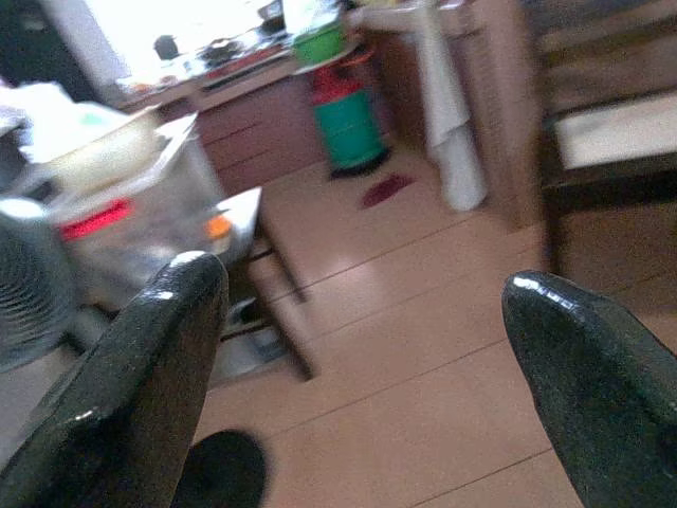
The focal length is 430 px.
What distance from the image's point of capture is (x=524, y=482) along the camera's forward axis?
0.787 m

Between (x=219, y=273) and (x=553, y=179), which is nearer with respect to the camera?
(x=219, y=273)

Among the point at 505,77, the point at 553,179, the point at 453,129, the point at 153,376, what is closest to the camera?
the point at 153,376

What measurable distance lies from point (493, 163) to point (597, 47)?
0.397m

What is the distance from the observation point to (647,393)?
0.059 metres

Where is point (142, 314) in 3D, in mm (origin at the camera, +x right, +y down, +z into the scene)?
(-33, 10, 70)

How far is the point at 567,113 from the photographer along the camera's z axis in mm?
923

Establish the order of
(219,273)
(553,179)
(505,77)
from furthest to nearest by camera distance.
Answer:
(505,77) → (553,179) → (219,273)

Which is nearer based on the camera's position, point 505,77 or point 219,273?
point 219,273

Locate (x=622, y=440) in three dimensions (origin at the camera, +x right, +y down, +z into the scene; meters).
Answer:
(0.042, 0.028, 0.064)

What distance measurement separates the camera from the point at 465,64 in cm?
112.1

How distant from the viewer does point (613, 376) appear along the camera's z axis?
0.213 feet

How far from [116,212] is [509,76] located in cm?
95.4

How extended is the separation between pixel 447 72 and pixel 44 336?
3.740ft

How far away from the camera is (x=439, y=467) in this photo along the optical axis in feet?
2.793

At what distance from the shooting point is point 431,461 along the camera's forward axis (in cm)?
86.5

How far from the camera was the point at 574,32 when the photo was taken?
0.925m

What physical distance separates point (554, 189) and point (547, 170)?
0.049 metres

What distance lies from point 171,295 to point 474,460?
2.987 ft

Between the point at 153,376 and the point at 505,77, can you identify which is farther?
the point at 505,77

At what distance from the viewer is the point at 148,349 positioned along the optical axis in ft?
0.208

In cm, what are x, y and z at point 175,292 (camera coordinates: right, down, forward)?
(-3.0, 0.7, 7.7)

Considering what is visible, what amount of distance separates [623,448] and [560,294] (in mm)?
28
